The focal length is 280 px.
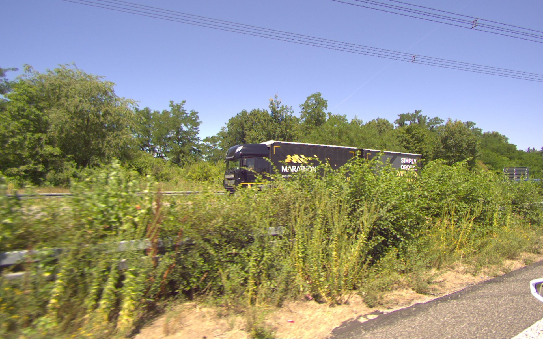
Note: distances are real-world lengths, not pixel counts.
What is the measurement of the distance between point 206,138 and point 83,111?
30920mm

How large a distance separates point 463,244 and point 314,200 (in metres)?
3.20

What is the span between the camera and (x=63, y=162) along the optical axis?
917 inches

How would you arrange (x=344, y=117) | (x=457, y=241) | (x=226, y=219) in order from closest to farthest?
(x=226, y=219), (x=457, y=241), (x=344, y=117)

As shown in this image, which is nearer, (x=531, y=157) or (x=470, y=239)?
(x=470, y=239)

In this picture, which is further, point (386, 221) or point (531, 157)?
point (531, 157)

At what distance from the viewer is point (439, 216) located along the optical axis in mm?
5197

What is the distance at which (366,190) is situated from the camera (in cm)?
448

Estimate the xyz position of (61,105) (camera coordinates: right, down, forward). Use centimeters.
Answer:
(-1740, -523, 2287)

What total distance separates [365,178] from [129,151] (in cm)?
2793

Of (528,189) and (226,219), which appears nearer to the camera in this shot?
(226,219)

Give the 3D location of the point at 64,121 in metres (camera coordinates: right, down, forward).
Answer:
(-17.47, -4.04, 23.29)

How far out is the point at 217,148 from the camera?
5413cm

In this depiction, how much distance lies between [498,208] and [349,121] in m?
39.2

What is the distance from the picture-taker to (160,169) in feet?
93.5

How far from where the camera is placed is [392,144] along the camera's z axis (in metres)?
40.8

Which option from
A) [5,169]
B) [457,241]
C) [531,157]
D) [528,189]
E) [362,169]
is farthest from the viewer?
[531,157]

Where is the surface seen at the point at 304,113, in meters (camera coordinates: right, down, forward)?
(5.91, -10.60, 53.24)

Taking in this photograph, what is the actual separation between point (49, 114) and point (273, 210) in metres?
27.8

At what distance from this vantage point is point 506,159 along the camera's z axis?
74652 mm

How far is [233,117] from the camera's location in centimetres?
6208

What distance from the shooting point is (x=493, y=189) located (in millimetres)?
6327

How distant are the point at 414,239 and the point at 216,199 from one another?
10.6 ft
